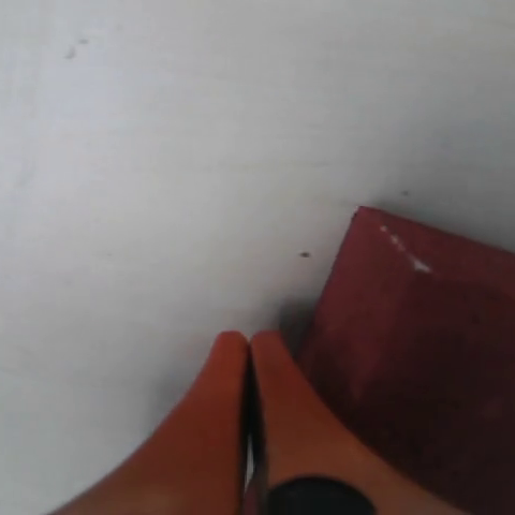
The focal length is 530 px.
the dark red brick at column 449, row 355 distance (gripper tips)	4.3 centimetres
